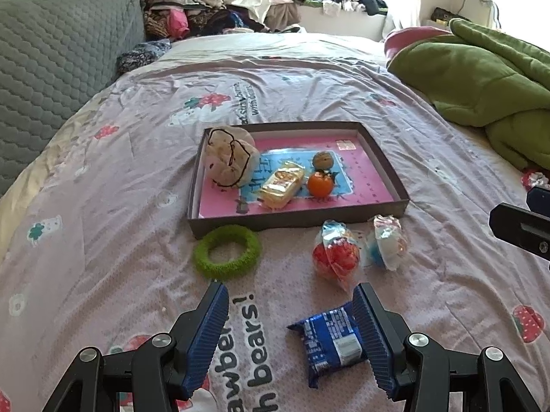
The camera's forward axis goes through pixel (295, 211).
Query: Measured from the camera, what are the coordinates of the beige drawstring pouch along x right, y forward, z up? Please use cm.
Result: (-9.5, 37.4, 8.6)
Query: Estimate where the walnut is relative to the camera in 3D, returning x, y, z in cm with axes x right, y forward, z up.
Result: (4.1, 39.7, 8.5)
Query: I need the 3D location of the yellow wrapped cake in the camera's coordinate frame (x right, y forward, z up). What is it in cm?
Result: (-1.8, 35.0, 3.8)
